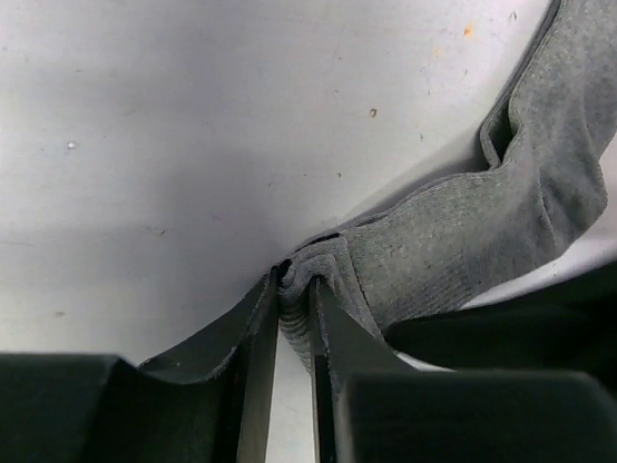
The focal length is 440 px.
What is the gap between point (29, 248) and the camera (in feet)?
0.361

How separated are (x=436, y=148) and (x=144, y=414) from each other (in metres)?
0.145

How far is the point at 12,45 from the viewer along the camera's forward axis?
0.091m

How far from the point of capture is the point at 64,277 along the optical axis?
0.386 ft

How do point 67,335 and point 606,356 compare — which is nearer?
point 67,335

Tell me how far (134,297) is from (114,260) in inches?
0.56

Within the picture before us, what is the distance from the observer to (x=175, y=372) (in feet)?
0.223

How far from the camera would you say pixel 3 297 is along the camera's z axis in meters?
0.113

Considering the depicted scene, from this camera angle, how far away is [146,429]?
0.140 ft

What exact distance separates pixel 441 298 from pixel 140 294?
12.3 cm

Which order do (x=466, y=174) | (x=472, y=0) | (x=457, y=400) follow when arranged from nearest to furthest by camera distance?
(x=457, y=400) < (x=472, y=0) < (x=466, y=174)

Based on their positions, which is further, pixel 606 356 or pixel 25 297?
pixel 606 356

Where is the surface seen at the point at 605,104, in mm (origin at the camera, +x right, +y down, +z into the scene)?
(135, -58, 195)

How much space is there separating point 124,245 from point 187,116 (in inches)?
1.58

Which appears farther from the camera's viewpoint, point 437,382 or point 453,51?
point 453,51

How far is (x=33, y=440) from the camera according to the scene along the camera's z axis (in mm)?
31

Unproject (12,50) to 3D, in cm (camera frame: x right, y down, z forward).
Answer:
(-6.2, -3.8, 9.1)

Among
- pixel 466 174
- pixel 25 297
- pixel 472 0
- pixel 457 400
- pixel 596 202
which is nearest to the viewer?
pixel 457 400

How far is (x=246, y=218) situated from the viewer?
5.39 inches

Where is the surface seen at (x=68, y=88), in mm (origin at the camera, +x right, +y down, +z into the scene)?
(-55, -33, 99)

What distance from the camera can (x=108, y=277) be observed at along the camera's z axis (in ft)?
0.407

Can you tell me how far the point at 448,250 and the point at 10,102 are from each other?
6.04 inches

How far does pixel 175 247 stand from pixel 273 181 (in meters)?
0.036
